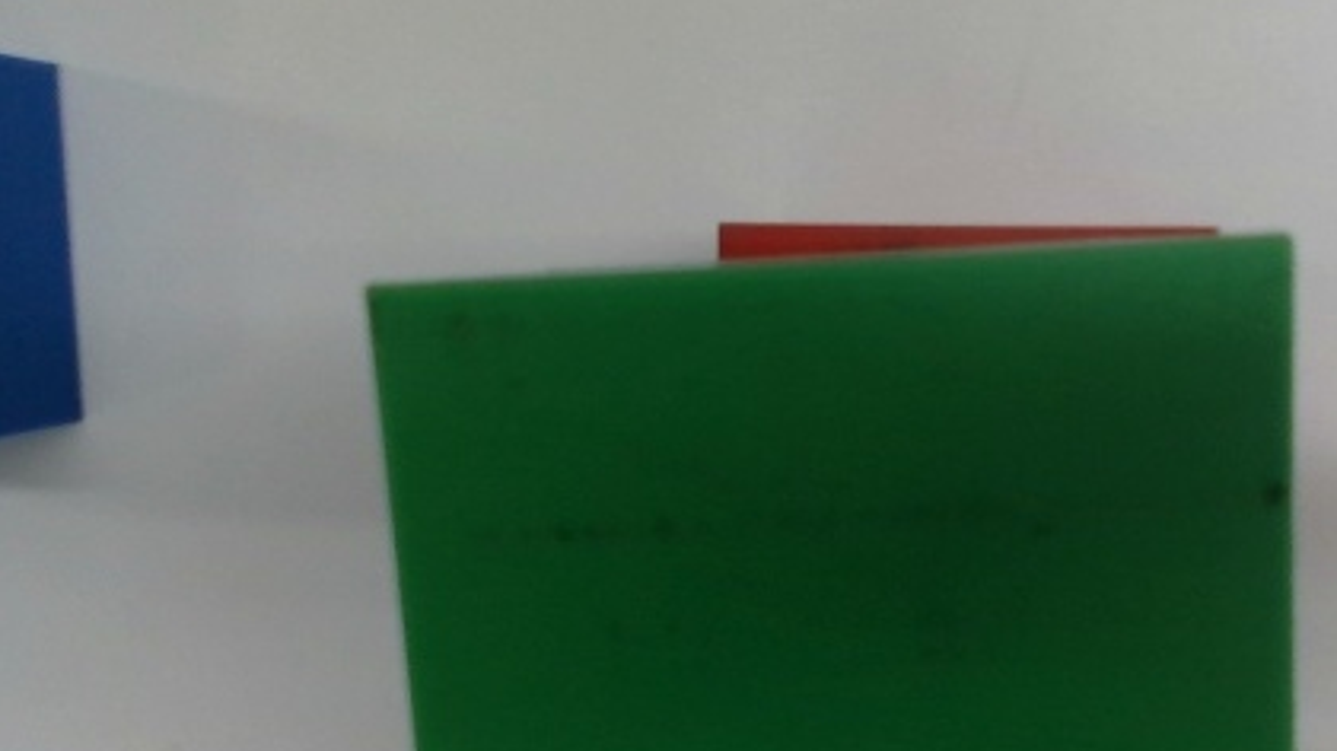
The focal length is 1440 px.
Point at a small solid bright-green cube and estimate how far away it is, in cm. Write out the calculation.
Pixel: (841, 513)
Edge pixels: (407, 650), (1289, 645)
Apparent size = sqrt((1289 - 407)^2 + (650 - 645)^2) = 882 px
Actual size: about 5.2 cm
Depth = focal length * actual size / apparent size = 1440 * 5.2 / 882 = 8.5 cm
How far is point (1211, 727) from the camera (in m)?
0.086
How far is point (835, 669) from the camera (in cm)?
8.6
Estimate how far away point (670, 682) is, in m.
0.087
